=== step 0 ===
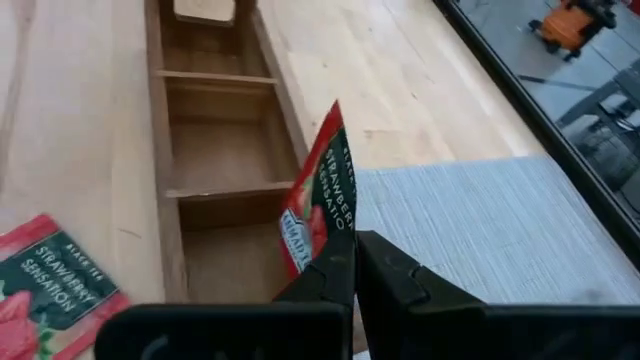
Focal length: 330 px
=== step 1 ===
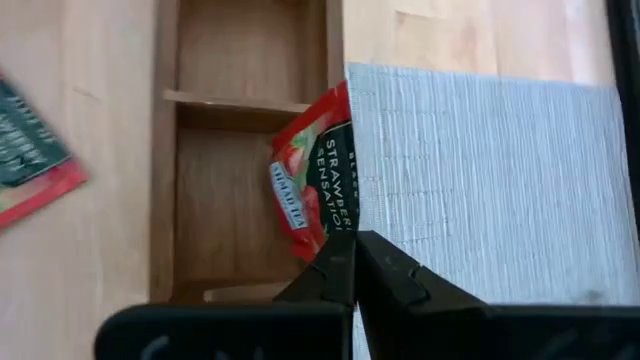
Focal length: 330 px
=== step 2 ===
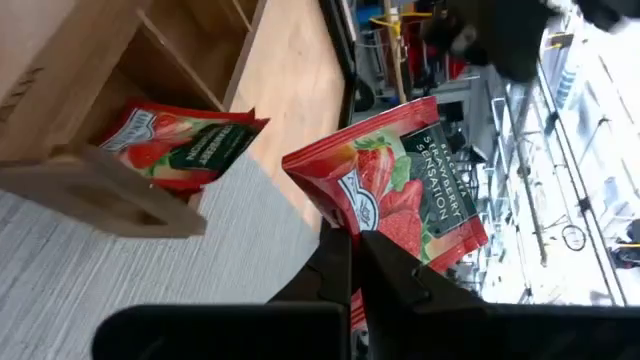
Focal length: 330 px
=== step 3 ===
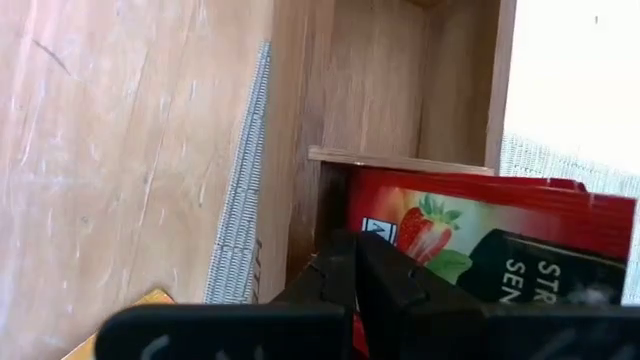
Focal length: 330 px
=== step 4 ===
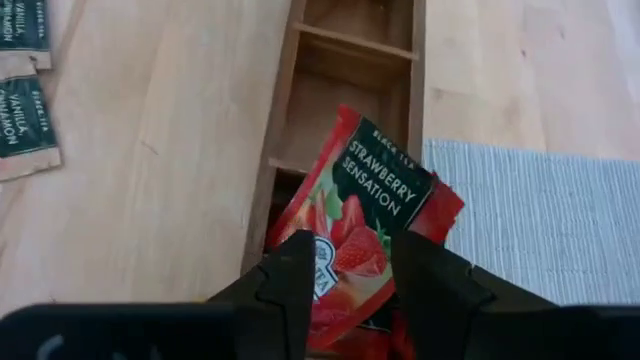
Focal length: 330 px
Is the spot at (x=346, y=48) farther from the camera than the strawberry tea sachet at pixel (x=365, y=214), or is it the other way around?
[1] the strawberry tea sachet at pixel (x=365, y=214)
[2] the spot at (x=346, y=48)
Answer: [2]
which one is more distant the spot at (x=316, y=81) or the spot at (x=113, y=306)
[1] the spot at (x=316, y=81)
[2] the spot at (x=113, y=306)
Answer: [1]
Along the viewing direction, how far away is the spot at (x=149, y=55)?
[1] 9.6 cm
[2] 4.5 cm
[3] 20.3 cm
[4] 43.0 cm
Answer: [3]
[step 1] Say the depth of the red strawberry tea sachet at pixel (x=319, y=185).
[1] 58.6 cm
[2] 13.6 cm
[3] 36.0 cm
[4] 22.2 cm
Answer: [2]
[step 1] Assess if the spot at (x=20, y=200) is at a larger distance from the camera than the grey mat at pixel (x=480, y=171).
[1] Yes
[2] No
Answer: [2]
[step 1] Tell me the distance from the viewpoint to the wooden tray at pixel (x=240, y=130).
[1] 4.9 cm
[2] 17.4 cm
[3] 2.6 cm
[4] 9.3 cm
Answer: [2]
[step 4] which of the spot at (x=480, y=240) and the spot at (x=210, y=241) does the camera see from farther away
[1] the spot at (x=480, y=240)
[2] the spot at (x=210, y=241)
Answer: [1]
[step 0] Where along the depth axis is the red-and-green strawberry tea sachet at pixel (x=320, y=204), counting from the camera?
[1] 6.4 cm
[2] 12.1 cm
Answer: [2]
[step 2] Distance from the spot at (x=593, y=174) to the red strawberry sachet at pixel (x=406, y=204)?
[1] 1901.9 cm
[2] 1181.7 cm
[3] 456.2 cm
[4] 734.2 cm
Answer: [3]
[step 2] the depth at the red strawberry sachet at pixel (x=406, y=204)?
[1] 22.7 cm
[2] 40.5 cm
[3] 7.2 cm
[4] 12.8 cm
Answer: [4]
